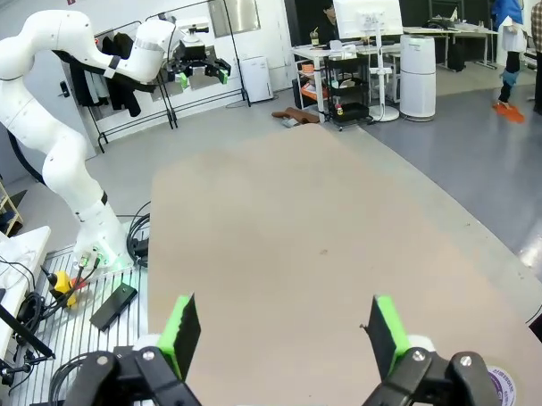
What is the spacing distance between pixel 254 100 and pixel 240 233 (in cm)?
374.5

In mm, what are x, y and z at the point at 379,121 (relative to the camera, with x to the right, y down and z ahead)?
(1127, -845, 3097)

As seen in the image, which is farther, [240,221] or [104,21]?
[104,21]

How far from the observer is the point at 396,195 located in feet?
2.287

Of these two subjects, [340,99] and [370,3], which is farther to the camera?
[340,99]

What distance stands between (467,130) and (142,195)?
3.183 meters

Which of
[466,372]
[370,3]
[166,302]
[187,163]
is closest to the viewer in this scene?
[466,372]

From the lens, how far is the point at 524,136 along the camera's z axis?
247.7 cm

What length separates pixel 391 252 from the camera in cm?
56.7

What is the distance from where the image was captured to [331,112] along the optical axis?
309.7 cm

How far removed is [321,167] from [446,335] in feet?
1.798

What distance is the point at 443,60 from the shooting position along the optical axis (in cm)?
449.5

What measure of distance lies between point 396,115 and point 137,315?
3.135 m

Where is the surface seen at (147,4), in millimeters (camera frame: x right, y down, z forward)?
(-1500, -2465, 3172)

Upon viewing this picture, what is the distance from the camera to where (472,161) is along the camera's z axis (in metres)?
2.285

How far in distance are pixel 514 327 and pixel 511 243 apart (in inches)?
62.27

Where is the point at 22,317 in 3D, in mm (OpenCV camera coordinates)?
(-721, 326, 677)

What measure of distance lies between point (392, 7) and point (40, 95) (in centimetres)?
412.2

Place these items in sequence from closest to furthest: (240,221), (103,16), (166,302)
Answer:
(166,302)
(240,221)
(103,16)

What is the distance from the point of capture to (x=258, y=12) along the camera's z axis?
3662 mm

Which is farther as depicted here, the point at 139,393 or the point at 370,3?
the point at 370,3

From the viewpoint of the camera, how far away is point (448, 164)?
229.5 centimetres

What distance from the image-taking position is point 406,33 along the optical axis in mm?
3603
